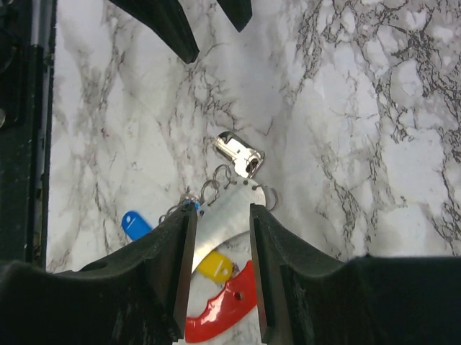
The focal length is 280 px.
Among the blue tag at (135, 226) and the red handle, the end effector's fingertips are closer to the red handle.
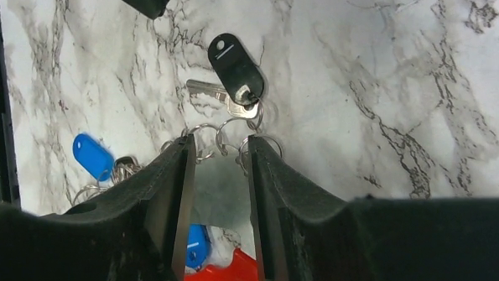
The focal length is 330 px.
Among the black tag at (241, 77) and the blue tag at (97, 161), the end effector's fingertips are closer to the black tag.
